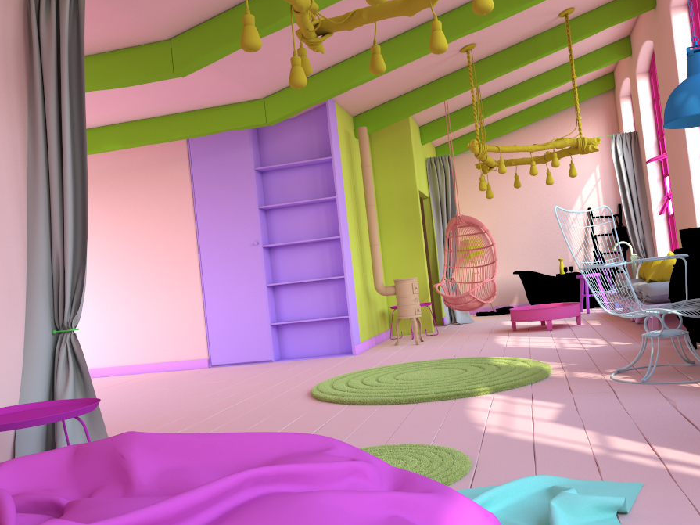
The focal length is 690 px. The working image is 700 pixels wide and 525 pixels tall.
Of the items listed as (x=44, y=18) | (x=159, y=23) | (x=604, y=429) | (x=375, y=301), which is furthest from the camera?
(x=375, y=301)

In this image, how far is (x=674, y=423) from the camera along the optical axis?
10.9ft

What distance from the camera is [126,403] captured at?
6.21 meters

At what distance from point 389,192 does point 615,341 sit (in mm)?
4430

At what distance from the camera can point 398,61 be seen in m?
7.16

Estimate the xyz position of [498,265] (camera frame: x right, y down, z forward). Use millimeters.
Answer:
(2803, 59, 13013)

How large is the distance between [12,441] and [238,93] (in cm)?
462

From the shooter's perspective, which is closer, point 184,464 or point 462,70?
point 184,464

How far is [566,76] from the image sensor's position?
10.6 m

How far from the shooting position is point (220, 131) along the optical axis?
7728 millimetres

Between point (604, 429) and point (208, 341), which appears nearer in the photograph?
point (604, 429)

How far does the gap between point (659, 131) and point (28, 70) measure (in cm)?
894

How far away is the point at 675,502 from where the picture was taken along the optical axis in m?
2.30

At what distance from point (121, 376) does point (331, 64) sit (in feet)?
15.0

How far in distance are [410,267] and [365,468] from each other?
8.39 metres

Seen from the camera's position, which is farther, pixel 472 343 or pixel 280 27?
pixel 472 343

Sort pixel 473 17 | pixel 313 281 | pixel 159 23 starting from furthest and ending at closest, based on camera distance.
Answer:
1. pixel 313 281
2. pixel 473 17
3. pixel 159 23

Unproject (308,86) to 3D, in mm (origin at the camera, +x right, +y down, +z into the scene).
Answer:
(-441, -1877, 7394)

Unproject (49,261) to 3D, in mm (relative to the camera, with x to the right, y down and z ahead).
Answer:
(-1620, -5, 3789)

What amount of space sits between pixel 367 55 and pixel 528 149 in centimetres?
236

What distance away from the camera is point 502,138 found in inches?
512

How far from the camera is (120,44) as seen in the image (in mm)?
5561

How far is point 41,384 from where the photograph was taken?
3.65 meters
